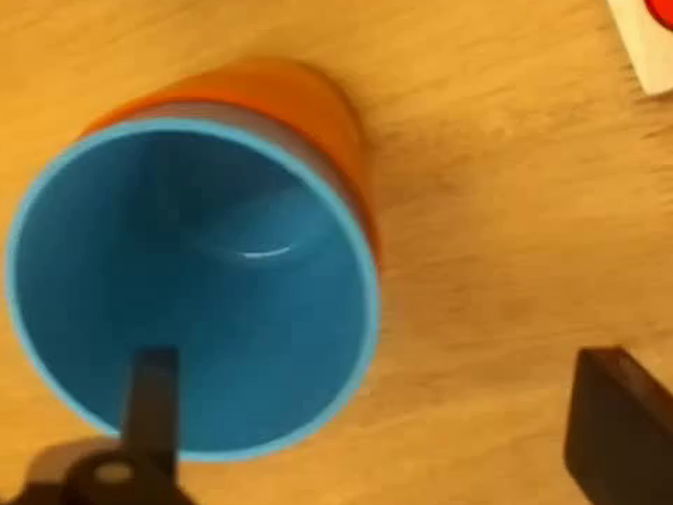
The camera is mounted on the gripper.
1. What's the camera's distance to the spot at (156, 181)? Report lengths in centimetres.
29.2 cm
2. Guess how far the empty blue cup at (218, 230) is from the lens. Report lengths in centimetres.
30.3 cm
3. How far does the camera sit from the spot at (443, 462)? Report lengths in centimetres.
33.1 cm
